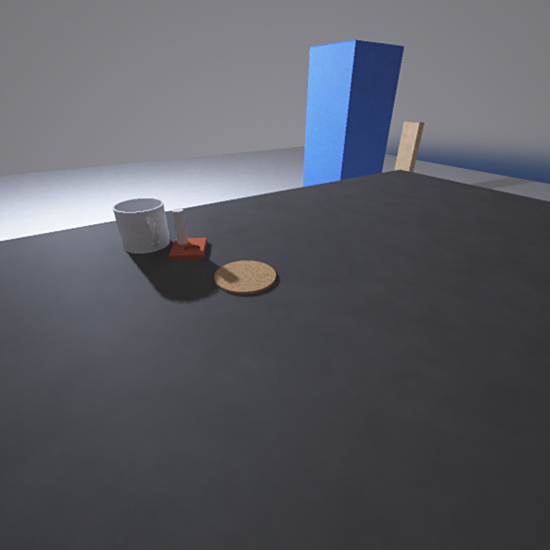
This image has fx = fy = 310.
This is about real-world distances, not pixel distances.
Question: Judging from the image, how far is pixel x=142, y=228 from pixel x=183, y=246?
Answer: 7 centimetres.

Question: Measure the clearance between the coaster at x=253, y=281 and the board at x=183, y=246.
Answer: 5 centimetres.

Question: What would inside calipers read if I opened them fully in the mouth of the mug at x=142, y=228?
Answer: 8 centimetres.

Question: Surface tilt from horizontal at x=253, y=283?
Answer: 0°.

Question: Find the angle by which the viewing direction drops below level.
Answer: 30°.

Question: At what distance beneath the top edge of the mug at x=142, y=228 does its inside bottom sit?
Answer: 7 centimetres.

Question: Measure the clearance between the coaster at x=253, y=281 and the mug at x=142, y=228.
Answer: 12 centimetres.

